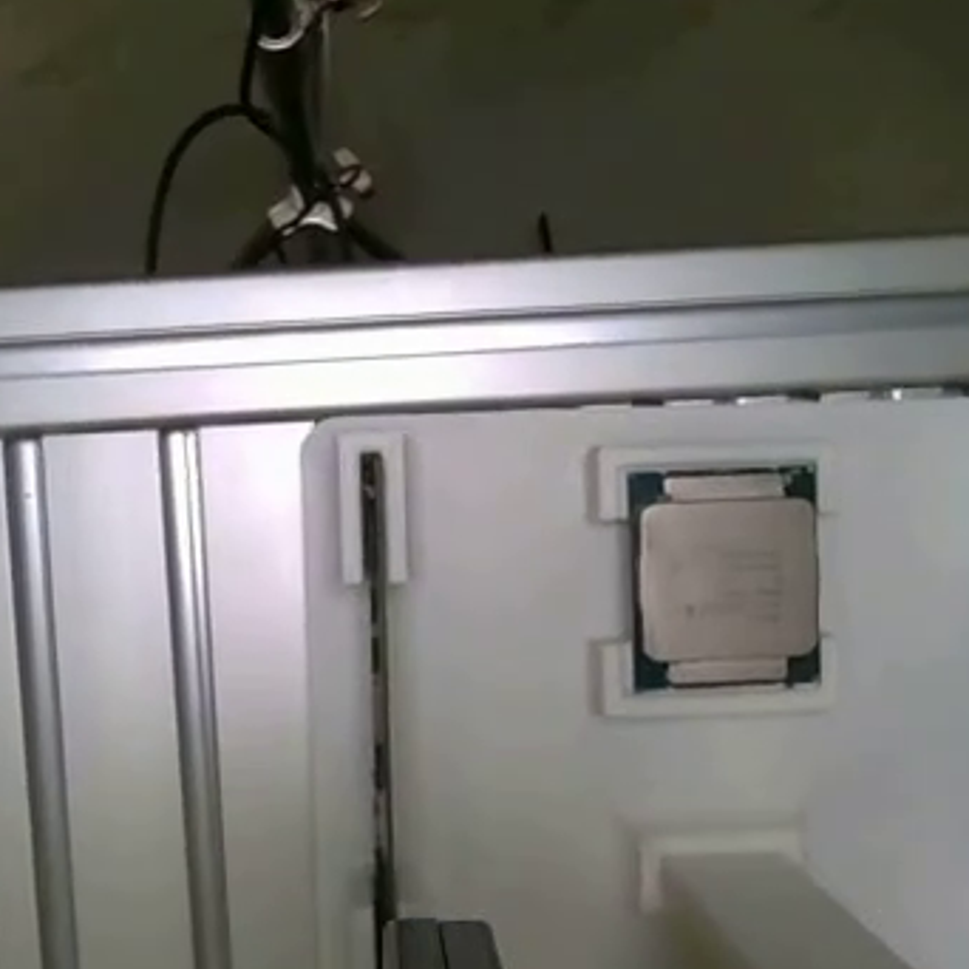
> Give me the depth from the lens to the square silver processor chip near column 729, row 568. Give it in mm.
262
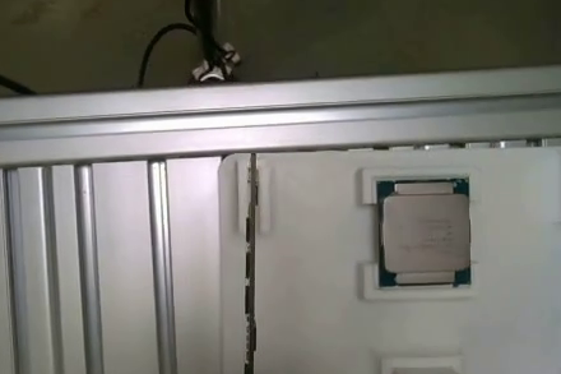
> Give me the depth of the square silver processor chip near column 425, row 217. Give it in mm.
241
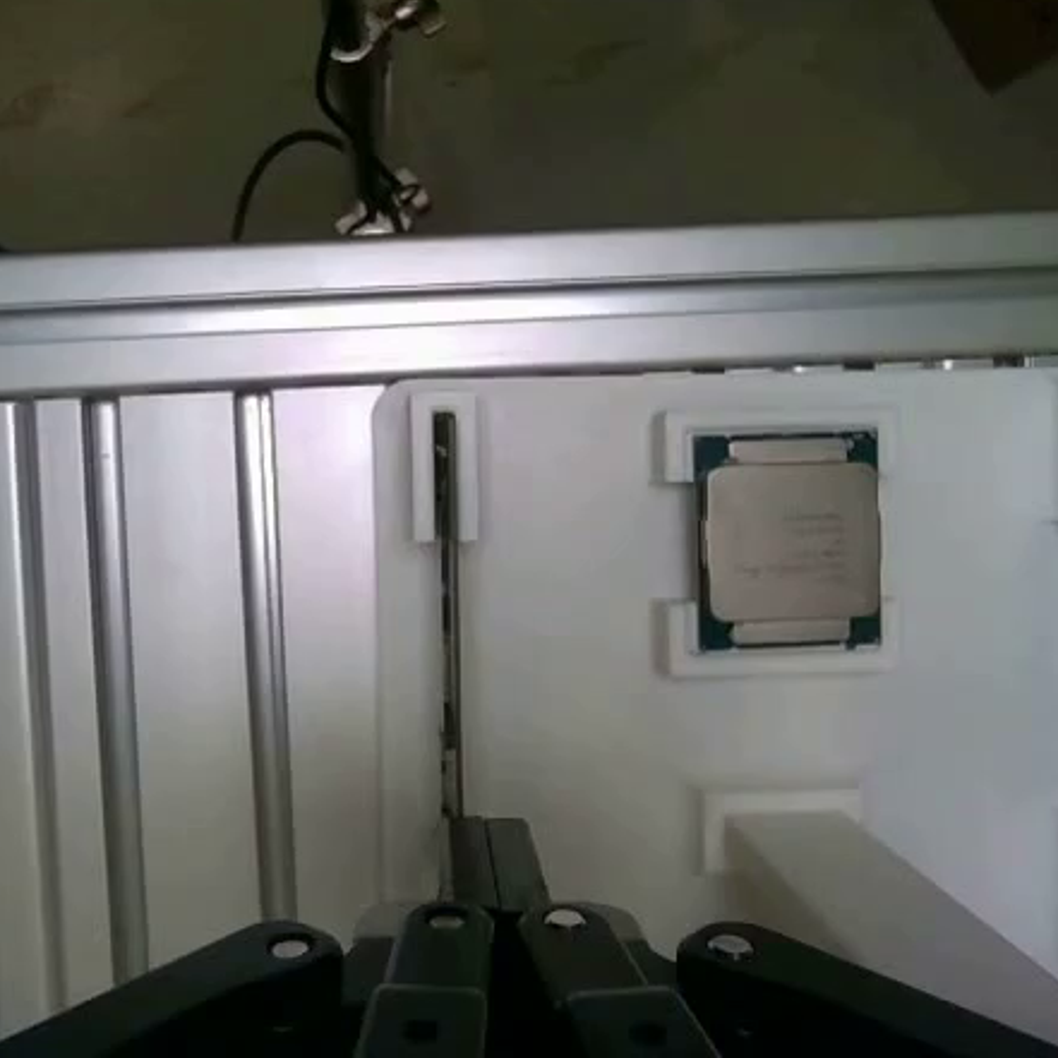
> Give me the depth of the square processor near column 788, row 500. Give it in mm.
225
